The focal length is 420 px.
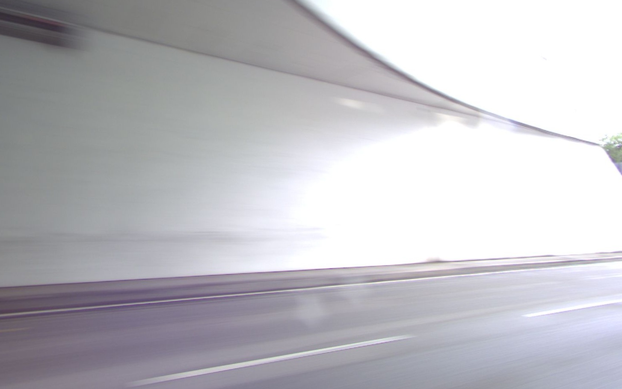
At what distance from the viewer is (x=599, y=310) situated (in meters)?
6.88

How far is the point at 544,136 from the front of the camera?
18092mm

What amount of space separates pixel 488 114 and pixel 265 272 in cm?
1106

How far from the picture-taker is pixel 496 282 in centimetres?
935

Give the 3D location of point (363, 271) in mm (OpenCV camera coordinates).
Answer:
(1228, 1776, 10083)

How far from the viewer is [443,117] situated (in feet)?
46.8

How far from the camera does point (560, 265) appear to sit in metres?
12.7

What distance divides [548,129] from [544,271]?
29.1 feet

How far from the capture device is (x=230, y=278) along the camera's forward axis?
323 inches

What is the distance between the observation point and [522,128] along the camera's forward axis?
1711cm

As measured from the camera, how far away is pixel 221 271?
8.24 meters

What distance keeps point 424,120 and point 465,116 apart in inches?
86.6

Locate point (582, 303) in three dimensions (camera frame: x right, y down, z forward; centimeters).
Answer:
(456, 179, 742)

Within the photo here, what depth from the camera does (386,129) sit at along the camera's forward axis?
1277cm

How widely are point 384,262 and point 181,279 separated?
525 cm

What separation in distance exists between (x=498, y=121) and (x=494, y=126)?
327mm

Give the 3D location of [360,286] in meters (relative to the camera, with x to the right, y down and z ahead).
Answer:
(0.95, 1.72, 8.19)
